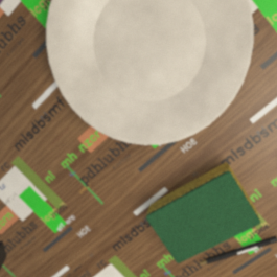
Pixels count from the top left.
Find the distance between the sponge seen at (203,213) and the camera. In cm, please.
40.3 cm.
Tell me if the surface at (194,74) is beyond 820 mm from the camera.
No.
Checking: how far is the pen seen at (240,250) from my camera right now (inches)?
17.3 in.
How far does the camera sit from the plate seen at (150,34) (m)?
0.401 m.
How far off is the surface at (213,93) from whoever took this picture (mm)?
393 mm.
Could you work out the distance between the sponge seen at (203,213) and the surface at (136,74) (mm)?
176 mm.
